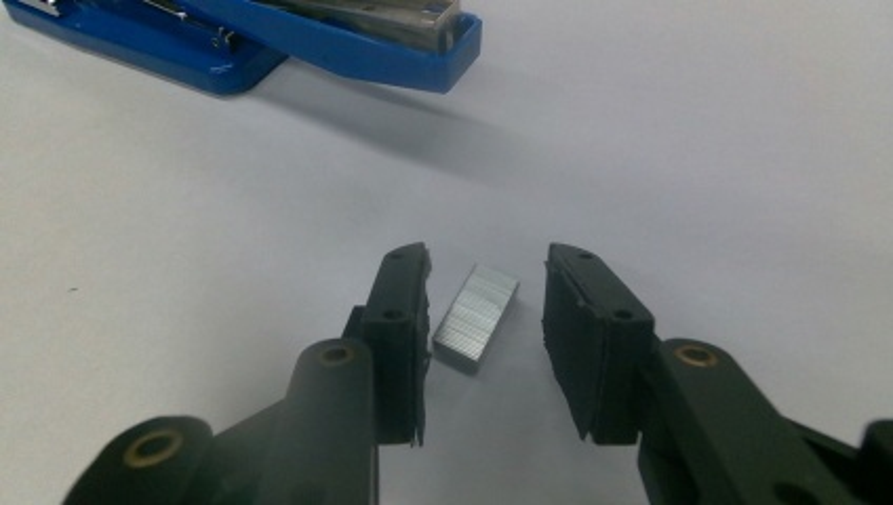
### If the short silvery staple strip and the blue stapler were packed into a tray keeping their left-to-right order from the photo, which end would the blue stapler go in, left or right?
left

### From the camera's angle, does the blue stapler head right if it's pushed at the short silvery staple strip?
yes

